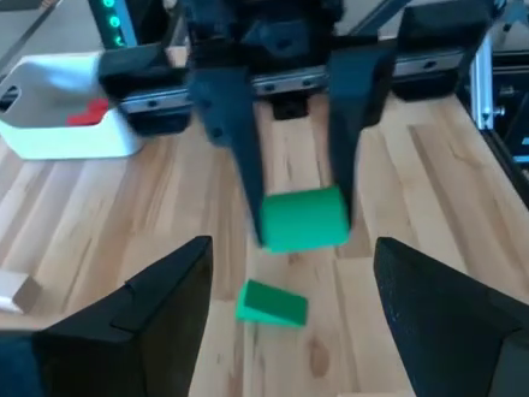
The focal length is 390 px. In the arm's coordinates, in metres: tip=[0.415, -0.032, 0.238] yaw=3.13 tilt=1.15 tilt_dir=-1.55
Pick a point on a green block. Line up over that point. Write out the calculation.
Green block: pixel (271, 306)
Going straight down, the gripper lands: below the picture
Error right in the picture ≈ -0.020 m
Error up in the picture ≈ 0.117 m
Picture right, in the arm's axes = (cos(yaw), sin(yaw)) = (cos(3.13), sin(3.13)) = (-1.000, 0.012)
Picture up, in the arm's axes = (-sin(yaw), cos(yaw)) = (-0.012, -1.000)
Move = error right * picture right + error up * picture up = -0.020 * (-1.000, 0.012) + 0.117 * (-0.012, -1.000) = (0.019, -0.117) m
Target = tip + move = (0.415, -0.032) + (0.019, -0.117) = (0.434, -0.149) m
Distance to move = sqrt(0.019^2 + (-0.117)^2) = 0.119 m
Already lined up (within 0.02 m)? 0.119 >= 0.02, so no
